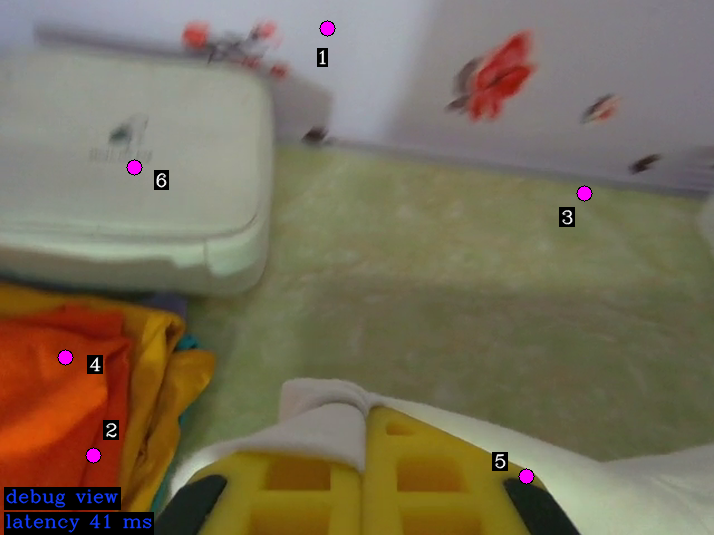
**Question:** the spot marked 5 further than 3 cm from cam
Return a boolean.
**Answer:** true

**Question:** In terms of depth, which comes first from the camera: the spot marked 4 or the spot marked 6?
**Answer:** spot marked 4

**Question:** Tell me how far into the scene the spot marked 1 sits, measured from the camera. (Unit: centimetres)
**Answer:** 46.3

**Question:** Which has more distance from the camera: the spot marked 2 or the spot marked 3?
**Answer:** spot marked 3

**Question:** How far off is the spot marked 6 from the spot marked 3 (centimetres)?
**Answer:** 56.6

